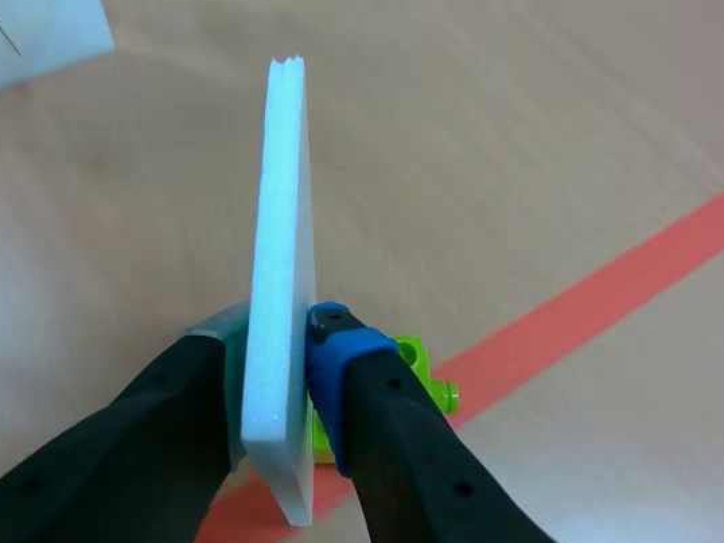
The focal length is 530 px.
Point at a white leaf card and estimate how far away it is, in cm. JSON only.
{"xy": [279, 274], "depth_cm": 9.2}
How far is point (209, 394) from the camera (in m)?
0.098
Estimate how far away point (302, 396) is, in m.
0.103
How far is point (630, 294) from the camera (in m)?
0.208
